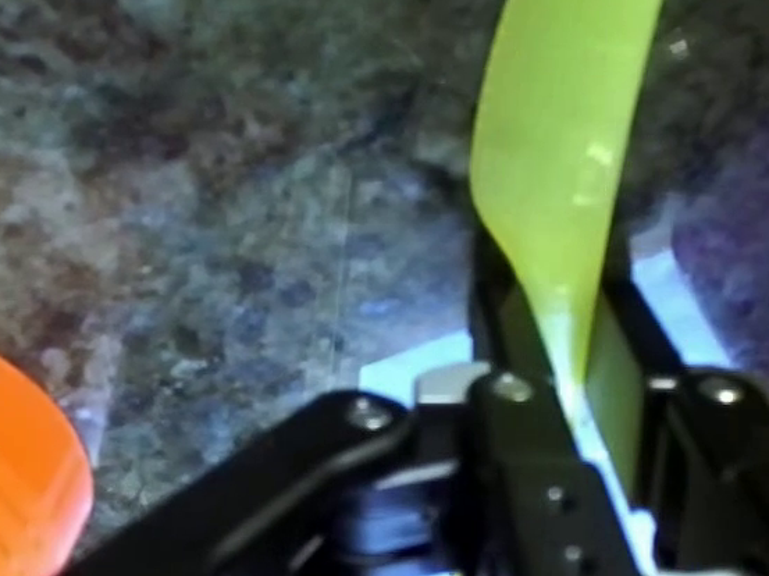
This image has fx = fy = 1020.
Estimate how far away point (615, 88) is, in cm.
14.6
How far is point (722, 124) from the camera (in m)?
0.153
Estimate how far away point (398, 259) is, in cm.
16.8
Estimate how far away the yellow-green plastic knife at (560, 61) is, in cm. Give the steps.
Actual size: about 2.2 cm
Edges: (491, 45), (642, 80)
Size in the image = sqrt((642 - 491)^2 + (80 - 45)^2) = 155 px
Depth = focal length * actual size / size in the image = 1020 * 2.2 / 155 = 14.5 cm
